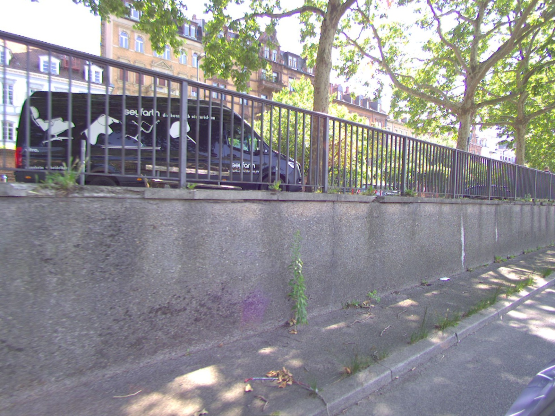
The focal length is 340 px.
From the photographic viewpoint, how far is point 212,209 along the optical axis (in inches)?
128

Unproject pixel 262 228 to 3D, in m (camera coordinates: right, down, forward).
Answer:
(-0.16, 0.21, 3.64)

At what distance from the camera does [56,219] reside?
2.42m

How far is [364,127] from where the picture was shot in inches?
196

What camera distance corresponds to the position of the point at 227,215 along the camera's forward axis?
3.35m

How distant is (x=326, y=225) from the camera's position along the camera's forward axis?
4.29 metres

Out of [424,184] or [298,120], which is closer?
[298,120]

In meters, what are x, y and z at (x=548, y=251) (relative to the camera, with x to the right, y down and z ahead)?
(7.94, 1.22, 10.23)

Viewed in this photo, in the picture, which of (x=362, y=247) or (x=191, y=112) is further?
(x=362, y=247)

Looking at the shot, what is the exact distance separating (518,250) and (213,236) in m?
9.26

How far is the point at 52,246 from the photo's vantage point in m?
2.41

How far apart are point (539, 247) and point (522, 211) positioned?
2.06 meters

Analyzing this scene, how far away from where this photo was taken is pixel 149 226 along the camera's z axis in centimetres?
286

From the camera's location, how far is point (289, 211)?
12.8 feet

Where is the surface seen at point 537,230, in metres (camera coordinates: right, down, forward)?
(7.83, 0.65, 10.51)

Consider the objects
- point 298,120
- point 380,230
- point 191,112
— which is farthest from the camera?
point 380,230

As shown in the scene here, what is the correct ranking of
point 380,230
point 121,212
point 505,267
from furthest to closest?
point 505,267 > point 380,230 > point 121,212

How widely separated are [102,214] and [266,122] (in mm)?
1874

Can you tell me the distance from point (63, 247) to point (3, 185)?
0.54 metres

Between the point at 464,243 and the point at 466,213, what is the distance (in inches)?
23.0

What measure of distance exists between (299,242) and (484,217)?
570 centimetres

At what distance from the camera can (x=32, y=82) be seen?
2399mm

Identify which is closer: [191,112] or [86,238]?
[86,238]
